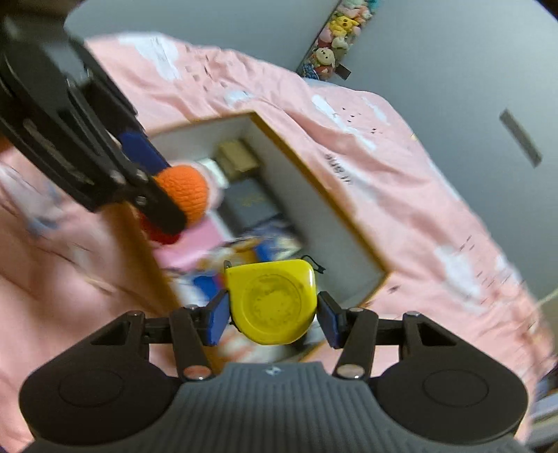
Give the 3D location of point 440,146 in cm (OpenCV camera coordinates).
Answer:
(116.9, -62.2, 150.1)

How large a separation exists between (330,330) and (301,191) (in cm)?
26.3

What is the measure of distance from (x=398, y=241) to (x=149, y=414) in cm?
48.9

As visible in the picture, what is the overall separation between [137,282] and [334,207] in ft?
0.84

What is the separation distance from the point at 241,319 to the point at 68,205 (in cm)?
28.9

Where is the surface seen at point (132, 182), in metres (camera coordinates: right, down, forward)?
(-0.059, -0.022, 0.094)

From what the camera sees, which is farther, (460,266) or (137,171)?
(460,266)

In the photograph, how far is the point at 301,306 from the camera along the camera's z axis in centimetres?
12.6

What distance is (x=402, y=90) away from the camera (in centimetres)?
152.4

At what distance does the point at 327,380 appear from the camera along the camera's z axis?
0.05 m

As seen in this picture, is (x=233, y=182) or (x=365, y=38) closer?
(x=233, y=182)

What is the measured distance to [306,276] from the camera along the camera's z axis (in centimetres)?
12.9

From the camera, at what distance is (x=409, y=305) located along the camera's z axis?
0.40m

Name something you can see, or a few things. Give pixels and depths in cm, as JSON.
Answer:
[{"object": "yellow tape measure", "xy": [274, 300], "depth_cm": 12.9}, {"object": "orange ball", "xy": [183, 190], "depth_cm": 15.0}, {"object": "box", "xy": [279, 139], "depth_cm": 33.8}]

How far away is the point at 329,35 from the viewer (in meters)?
1.49

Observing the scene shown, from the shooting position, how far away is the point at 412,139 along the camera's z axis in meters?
0.95

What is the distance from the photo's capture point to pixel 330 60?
1634 mm

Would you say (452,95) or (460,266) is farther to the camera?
(452,95)
